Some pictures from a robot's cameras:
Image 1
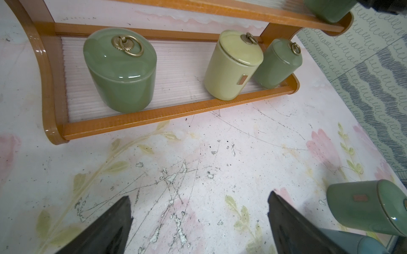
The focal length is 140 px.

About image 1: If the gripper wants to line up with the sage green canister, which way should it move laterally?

left

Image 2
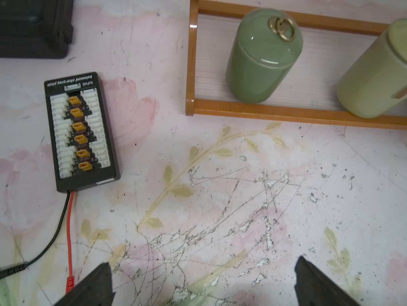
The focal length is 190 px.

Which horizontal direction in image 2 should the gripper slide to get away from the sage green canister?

left

